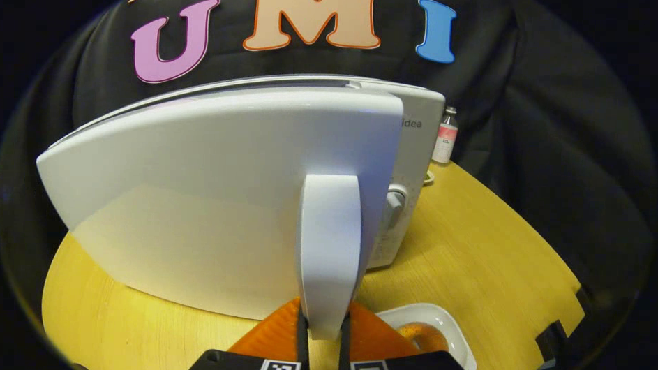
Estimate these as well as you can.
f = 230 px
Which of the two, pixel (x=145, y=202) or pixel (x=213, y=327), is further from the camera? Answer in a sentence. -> Pixel (x=213, y=327) lies farther out.
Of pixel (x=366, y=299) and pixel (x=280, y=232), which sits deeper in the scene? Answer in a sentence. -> Pixel (x=366, y=299) is farther.
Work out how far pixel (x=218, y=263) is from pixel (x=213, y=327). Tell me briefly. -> Close to 15.2 centimeters.
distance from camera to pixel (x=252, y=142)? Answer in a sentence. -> Its depth is about 7.2 centimeters.
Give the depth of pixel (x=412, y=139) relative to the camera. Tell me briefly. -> 15.8 centimeters or so.
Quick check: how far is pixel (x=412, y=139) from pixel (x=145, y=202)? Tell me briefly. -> About 17.7 centimeters.
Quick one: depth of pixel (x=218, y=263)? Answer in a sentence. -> Its depth is about 11.1 centimeters.
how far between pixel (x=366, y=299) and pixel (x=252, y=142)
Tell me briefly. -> Somewhere around 24.2 centimeters.
